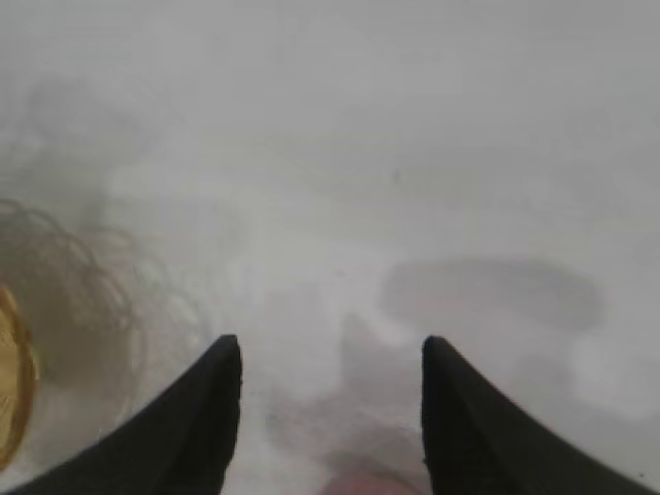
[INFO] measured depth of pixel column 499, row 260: 21.8 cm
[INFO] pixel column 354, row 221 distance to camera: 24.0 cm
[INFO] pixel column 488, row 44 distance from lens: 24.1 cm
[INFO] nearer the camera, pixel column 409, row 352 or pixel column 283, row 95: Pixel column 409, row 352
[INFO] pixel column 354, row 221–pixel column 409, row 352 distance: 6.3 cm
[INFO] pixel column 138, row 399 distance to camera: 25.0 cm
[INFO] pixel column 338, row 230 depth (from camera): 24.1 cm
